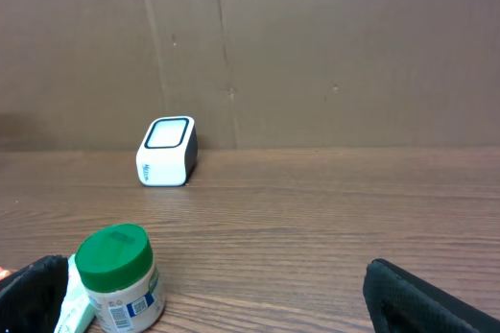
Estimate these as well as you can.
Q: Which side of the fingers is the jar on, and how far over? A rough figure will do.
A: Just about 0.09 m to the left.
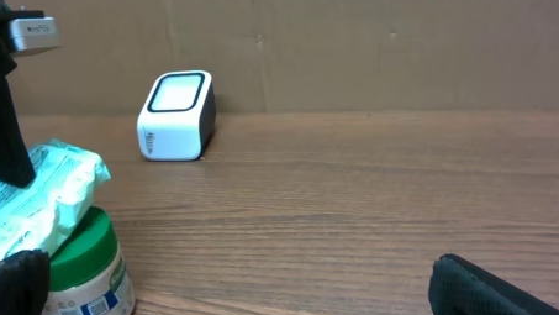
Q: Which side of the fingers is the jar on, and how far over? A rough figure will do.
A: Just about 0.11 m to the left.
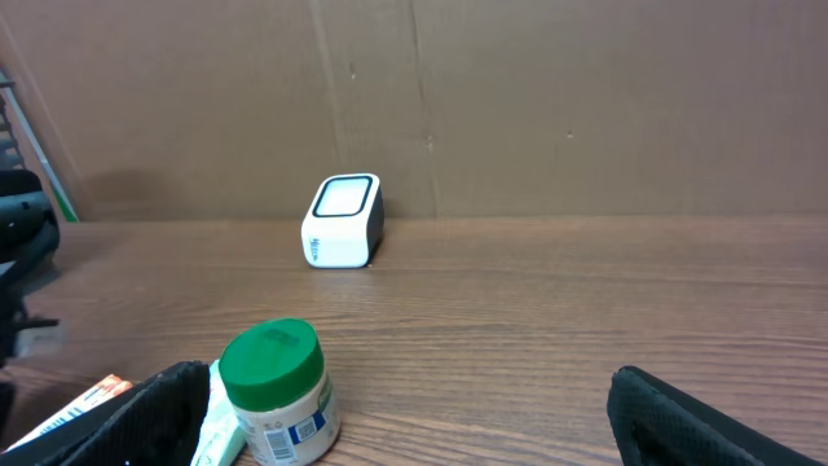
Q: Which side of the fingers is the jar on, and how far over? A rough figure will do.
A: Just about 0.09 m to the left.
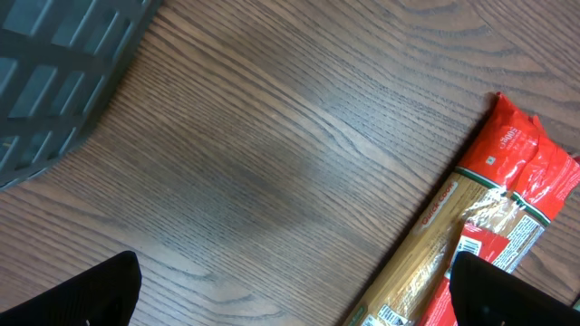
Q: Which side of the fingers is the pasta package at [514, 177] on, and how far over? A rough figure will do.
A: Just about 0.16 m to the right.
